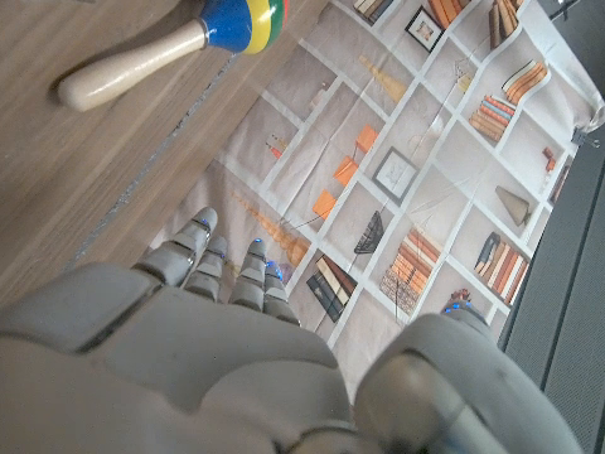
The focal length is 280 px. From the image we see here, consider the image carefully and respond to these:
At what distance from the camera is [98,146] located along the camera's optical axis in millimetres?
200

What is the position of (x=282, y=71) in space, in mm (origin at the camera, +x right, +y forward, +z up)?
(-48, 653, 328)

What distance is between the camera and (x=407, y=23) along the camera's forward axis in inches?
30.87

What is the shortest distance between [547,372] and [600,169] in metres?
1.042

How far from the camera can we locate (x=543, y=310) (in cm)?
140.2

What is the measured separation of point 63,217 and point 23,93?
4.48 inches

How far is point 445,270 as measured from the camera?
28.55 inches

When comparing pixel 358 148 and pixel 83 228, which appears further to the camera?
pixel 358 148

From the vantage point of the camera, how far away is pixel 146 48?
16.6 cm

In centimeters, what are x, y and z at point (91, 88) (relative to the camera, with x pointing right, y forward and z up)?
(-11.2, 14.4, 6.8)

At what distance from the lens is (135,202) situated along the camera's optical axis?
327 mm

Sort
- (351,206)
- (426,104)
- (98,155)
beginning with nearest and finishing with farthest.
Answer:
(98,155) < (351,206) < (426,104)

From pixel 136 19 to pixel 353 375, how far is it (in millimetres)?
651

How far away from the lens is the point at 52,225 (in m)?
0.202

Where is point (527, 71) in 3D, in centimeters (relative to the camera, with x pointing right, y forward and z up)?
(65.2, 89.1, 41.8)

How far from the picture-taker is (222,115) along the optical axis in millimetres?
454

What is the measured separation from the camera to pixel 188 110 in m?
0.313

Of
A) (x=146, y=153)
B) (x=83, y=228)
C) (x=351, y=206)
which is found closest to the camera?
(x=83, y=228)

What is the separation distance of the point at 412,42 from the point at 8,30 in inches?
34.26

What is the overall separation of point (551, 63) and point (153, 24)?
115.5 cm

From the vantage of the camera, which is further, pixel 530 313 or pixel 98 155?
pixel 530 313

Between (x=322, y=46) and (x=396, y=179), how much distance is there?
0.346m

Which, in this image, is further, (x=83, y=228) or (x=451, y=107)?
(x=451, y=107)
